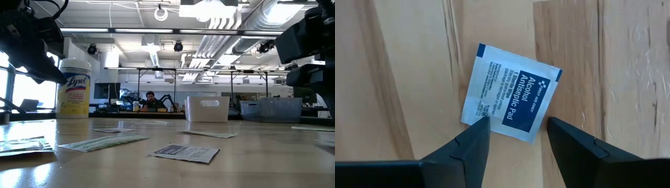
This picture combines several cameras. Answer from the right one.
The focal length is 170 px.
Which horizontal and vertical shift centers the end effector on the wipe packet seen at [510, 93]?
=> left: 0.8 centimetres; up: 2.4 centimetres
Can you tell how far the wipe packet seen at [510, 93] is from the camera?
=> about 9.3 centimetres
